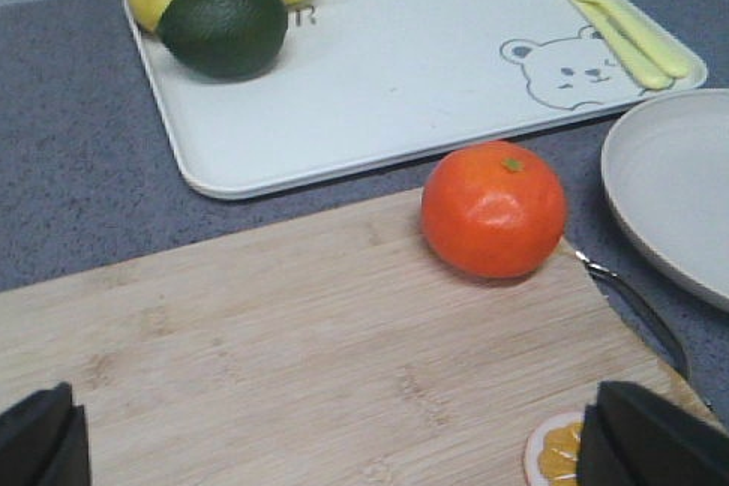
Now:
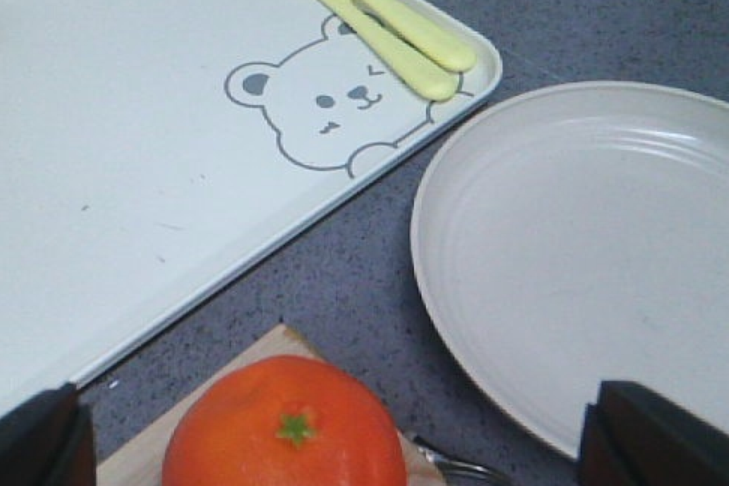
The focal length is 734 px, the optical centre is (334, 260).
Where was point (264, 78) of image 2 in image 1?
[528, 50]
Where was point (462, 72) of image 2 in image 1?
[676, 78]
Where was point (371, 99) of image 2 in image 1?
[601, 78]
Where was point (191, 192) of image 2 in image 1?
[462, 96]
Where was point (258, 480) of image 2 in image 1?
[485, 180]
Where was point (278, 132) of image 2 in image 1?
[529, 80]
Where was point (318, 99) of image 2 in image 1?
[563, 69]
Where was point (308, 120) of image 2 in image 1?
[552, 79]
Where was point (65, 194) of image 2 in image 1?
[384, 78]
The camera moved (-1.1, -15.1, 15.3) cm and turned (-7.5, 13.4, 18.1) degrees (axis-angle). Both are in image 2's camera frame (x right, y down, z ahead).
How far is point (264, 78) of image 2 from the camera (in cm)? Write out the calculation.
Same point in image 1: (528, 50)
Lens distortion: small
With the camera's turn undone = (528, 50) rotated by (7.5, -13.4, -18.1) degrees = (268, -76)
Parallax in y = -76 - 78 = -154 px
Pixels from centre = -76 - 260 = -336 px
Depth = (focal length × move down - pixels from centre × move ahead) / parallax = (734 × (-15.1) - (-336) × 15.3) / (-154) = (-11083.4 - (-5140.8)) / (-154) = -5942.6 / (-154) = 38.6 cm
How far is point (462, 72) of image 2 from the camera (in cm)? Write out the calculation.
Same point in image 1: (676, 78)
Lens distortion: small
With the camera's turn undone = (676, 78) rotated by (7.5, -13.4, -18.1) degrees = (413, -81)
Parallax in y = -81 - 72 = -153 px
Pixels from centre = -81 - 260 = -341 px
Depth = (focal length × move down - pixels from centre × move ahead) / parallax = (734 × (-15.1) - (-341) × 15.3) / (-153) = (-11083.4 - (-5217.3)) / (-153) = -5866.1 / (-153) = 38.3 cm
